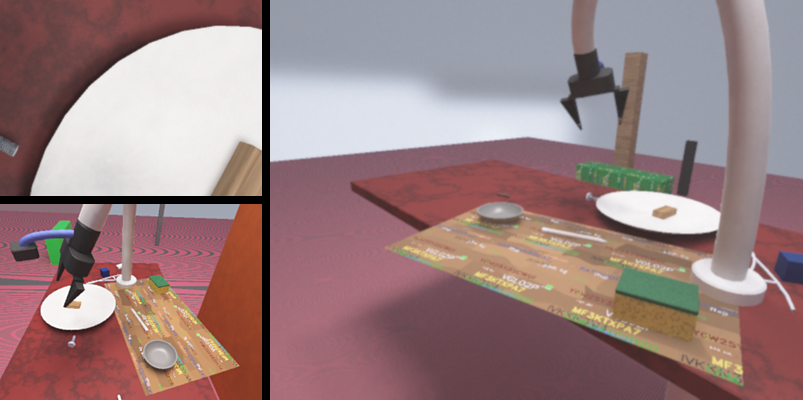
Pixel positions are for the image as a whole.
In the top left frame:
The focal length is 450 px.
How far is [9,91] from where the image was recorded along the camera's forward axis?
0.269 m

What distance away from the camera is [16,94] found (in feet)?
0.888

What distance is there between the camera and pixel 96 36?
0.285 metres

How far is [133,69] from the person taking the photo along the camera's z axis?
0.271 m

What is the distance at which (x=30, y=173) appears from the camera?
0.277 metres

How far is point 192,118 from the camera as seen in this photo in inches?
12.03

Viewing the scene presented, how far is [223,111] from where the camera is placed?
1.026ft
